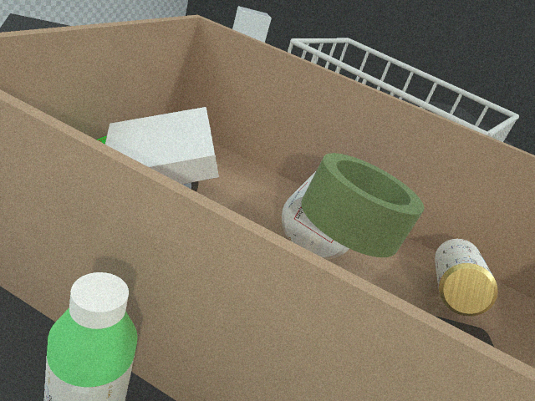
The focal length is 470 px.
Taking the bottle at x=92, y=343 as the reference, the can at x=464, y=278 is farther away by 8 inches.
distance from the bottle at x=92, y=343 to the can at x=464, y=278 is roughly 14 inches
Comparing the surface at x=464, y=11 and the box at x=169, y=144, the more distant object is the surface at x=464, y=11.
The estimated distance from the box at x=169, y=144 to the surface at x=512, y=27 is 107 inches.
The surface at x=512, y=27 is at a depth of 101 inches.
